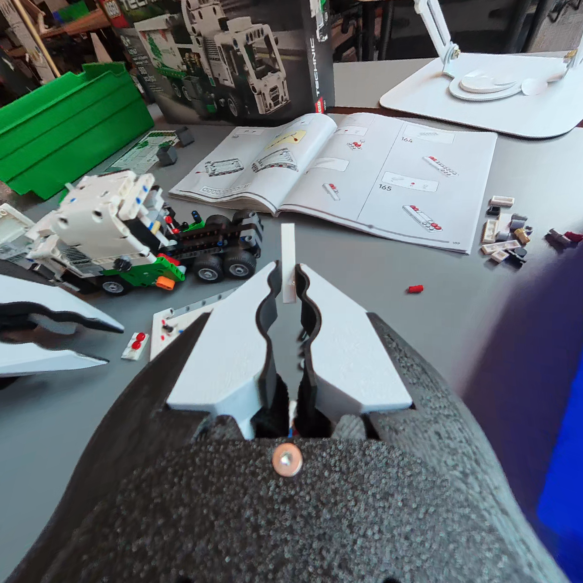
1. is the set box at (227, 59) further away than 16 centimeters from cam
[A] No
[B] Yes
[B]
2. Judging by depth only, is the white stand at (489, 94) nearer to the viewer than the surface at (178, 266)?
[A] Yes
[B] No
[B]
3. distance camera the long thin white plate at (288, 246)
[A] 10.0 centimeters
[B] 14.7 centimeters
[B]
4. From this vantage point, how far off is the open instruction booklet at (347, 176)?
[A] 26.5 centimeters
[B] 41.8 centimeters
[A]
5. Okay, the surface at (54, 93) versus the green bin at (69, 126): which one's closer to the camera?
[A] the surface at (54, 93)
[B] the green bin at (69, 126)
[B]
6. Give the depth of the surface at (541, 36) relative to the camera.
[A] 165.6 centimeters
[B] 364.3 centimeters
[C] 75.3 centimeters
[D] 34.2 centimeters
[A]
